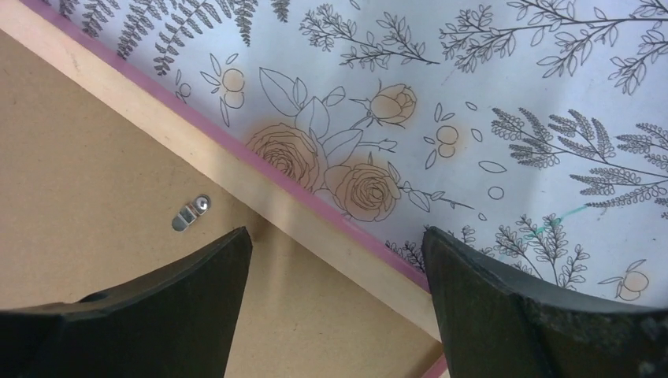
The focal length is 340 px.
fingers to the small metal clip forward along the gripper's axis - 0.019 metres
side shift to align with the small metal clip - Left: 0.070 metres
